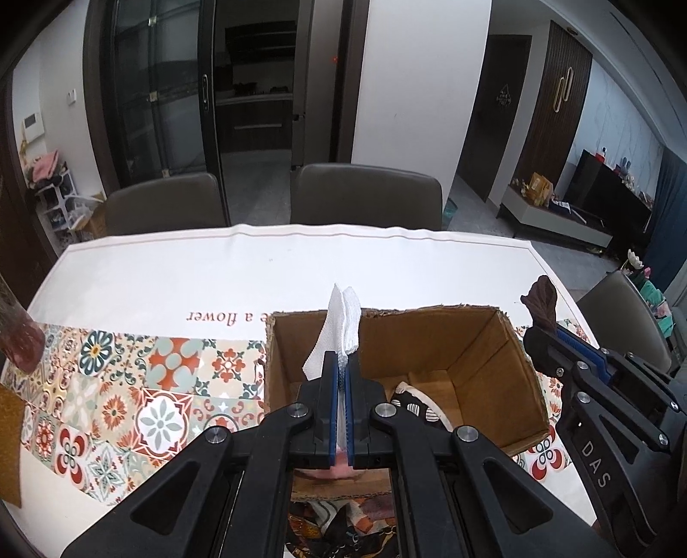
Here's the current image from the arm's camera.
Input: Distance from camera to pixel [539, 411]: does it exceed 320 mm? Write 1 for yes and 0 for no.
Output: 0
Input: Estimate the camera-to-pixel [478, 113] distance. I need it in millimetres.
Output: 2426 mm
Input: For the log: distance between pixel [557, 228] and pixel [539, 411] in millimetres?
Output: 2788 mm
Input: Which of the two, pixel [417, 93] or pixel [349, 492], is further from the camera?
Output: pixel [417, 93]
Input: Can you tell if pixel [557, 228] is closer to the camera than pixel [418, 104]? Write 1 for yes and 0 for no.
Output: 0
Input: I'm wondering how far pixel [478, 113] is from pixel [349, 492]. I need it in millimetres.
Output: 3731 mm
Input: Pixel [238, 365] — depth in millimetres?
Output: 343 mm
